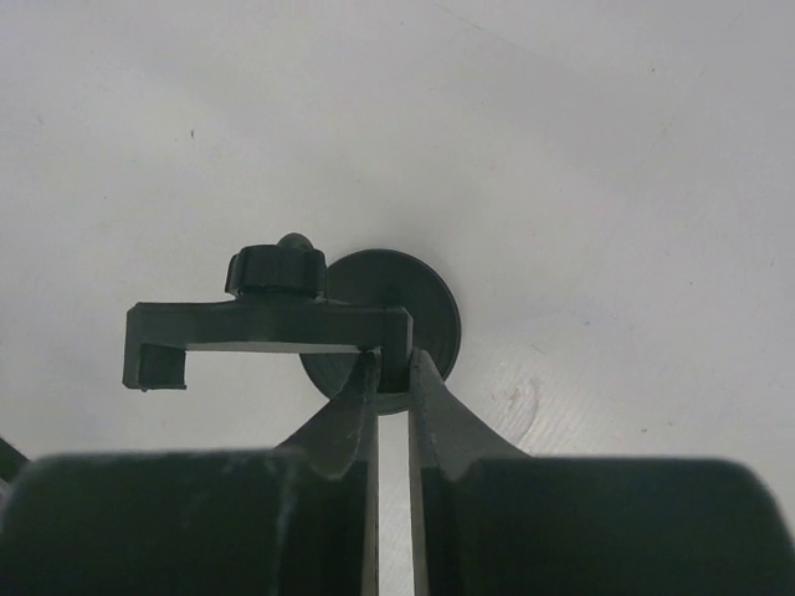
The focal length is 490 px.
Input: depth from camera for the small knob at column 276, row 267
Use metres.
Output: About 0.136 metres.
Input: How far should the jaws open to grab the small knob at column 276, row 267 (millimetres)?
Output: About 15 millimetres.
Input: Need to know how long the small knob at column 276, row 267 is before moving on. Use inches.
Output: About 1.1 inches.
